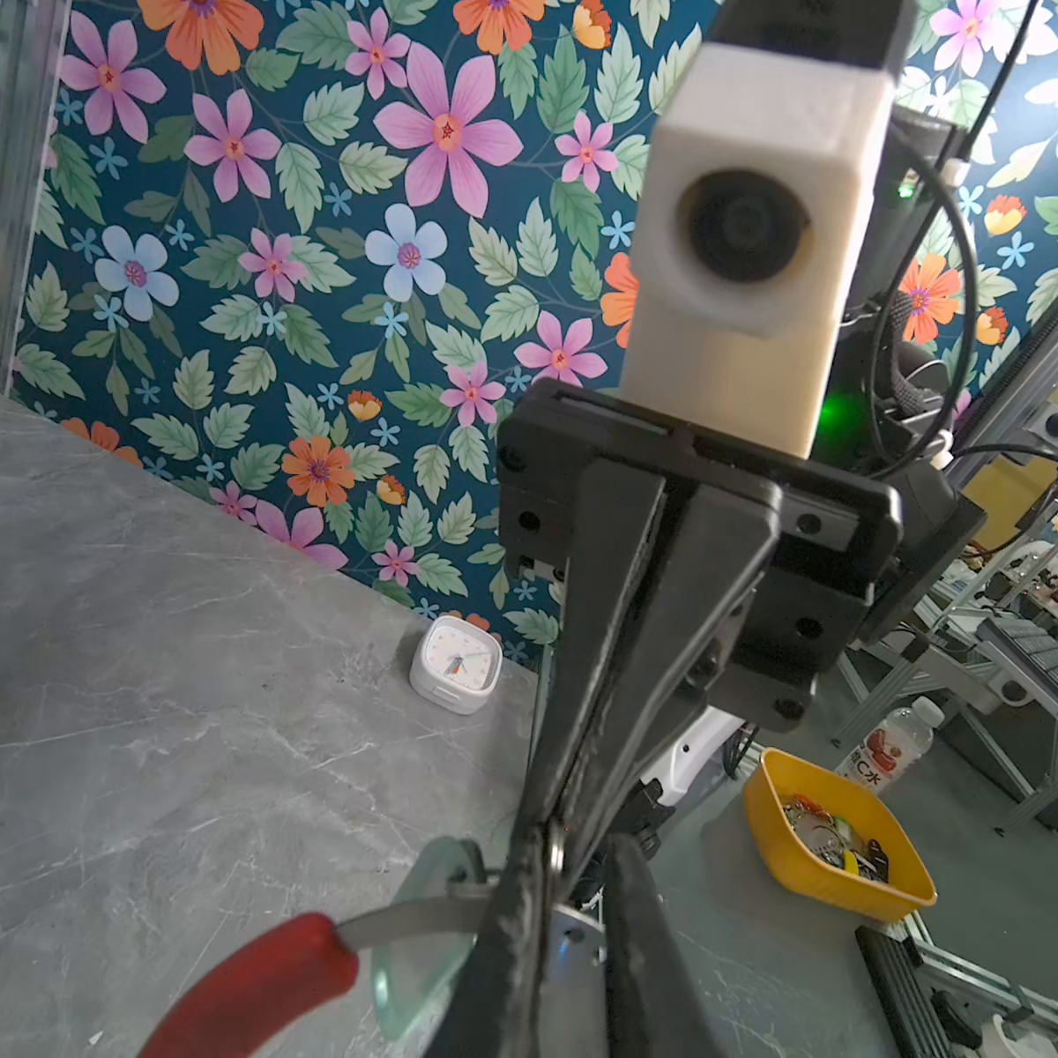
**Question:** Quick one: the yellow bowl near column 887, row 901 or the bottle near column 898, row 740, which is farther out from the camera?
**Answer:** the bottle

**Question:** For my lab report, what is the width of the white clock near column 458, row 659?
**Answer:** 9 centimetres

